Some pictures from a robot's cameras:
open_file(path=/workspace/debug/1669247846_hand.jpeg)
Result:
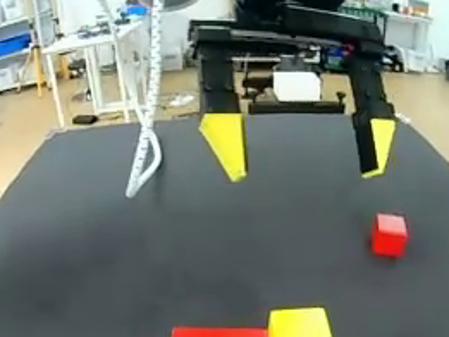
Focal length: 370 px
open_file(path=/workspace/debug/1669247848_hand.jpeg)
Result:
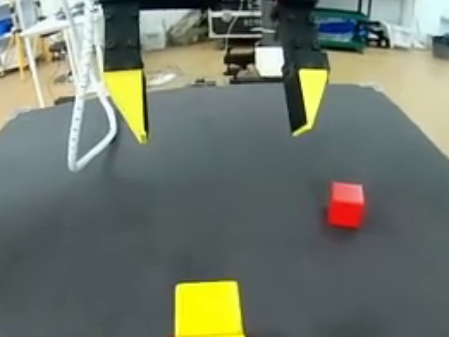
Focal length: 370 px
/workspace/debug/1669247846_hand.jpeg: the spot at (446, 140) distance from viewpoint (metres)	2.334
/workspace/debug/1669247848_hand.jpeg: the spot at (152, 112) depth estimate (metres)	0.546
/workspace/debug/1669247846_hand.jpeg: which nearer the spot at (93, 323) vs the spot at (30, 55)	spot at (93, 323)
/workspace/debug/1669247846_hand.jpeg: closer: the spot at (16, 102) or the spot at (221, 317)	spot at (221, 317)
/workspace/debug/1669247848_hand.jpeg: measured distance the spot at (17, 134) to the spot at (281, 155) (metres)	0.416
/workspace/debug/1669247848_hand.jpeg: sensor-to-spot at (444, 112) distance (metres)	2.416
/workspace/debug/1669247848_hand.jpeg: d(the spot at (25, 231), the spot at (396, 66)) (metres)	3.734
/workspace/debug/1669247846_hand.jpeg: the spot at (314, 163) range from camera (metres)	0.495
